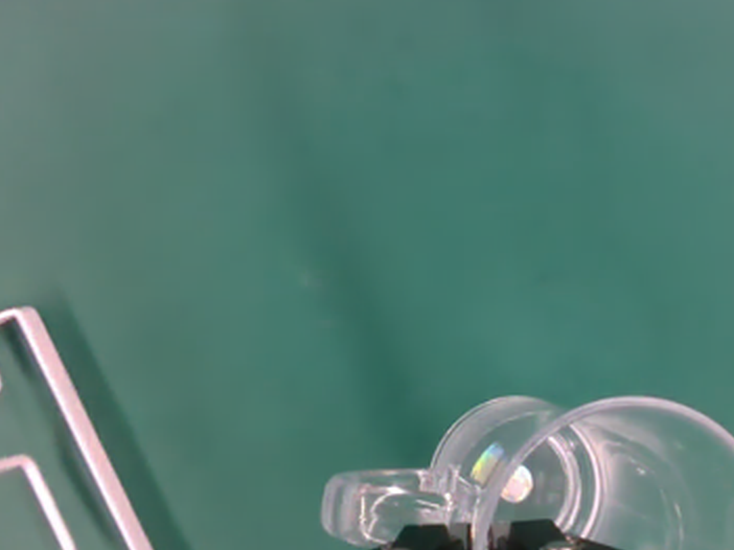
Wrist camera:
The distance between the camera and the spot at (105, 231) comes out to 0.414 meters.
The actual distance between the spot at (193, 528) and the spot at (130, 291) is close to 0.103 meters.
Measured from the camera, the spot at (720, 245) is 0.383 meters away.
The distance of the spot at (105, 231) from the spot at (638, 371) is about 0.232 meters.
